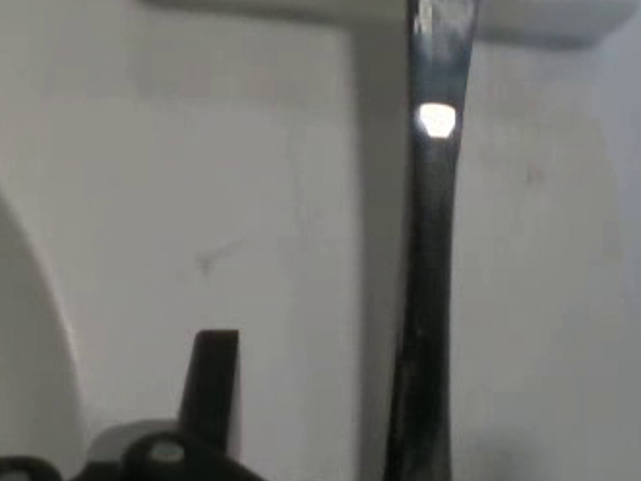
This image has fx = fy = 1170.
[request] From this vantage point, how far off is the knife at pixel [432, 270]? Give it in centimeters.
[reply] about 24.0 cm
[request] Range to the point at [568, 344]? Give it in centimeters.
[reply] about 25.5 cm
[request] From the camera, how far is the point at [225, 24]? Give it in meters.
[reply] about 0.251 m
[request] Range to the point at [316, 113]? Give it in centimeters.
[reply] about 25.1 cm
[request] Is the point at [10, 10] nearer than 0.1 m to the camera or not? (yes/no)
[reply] no
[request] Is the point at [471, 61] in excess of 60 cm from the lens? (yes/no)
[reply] no
